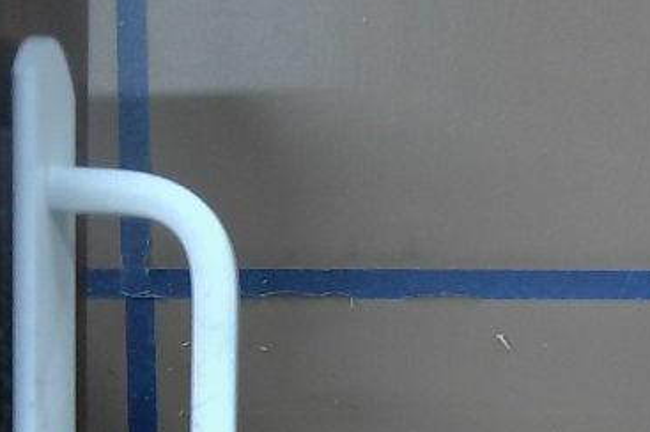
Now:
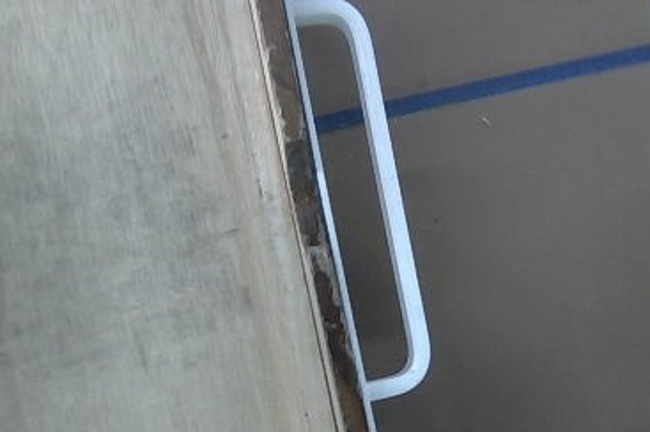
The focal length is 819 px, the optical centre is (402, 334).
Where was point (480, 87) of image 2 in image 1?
[506, 281]
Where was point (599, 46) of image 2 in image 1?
out of view
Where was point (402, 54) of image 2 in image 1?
[387, 195]
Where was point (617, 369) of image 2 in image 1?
out of view
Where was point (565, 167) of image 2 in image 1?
out of view
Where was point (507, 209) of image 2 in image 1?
out of view
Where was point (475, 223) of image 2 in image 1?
out of view
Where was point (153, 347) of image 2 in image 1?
out of view
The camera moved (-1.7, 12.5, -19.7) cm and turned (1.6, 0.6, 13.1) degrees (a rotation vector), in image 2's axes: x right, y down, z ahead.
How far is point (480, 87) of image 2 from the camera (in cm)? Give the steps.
Same point in image 1: (506, 281)
Lens distortion: small
With the camera's turn undone = (506, 281) rotated by (-1.6, -0.6, -13.1) degrees = (485, 283)
Shift in y = 283 - 87 = 196 px
Pixels from centre = 283 - 334 = -51 px
Depth = (focal length * move down - pixels from centre * move ahead) / shift = (819 * 12.5 - (-51) * (-19.7)) / 196 = (10237.5 - 1004.7) / 196 = 9232.8 / 196 = 47.1 cm
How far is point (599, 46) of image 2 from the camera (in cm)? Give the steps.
Same point in image 1: out of view, so can't triangulate
Depth by eye ≈ 47.1 cm
